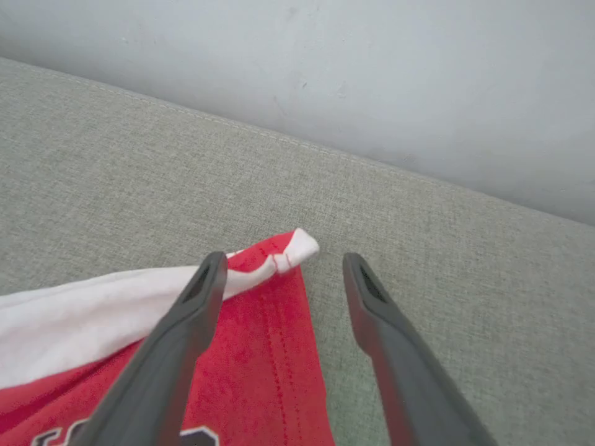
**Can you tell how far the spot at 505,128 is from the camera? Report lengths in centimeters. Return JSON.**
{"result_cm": 24.5}

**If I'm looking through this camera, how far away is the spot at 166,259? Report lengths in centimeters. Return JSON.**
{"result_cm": 15.8}

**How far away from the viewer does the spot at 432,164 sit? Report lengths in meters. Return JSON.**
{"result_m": 0.311}

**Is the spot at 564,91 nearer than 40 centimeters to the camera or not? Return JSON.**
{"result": true}

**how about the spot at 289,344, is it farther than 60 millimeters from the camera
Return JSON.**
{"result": true}

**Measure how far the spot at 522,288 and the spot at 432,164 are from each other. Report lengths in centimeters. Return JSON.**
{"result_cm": 16.9}

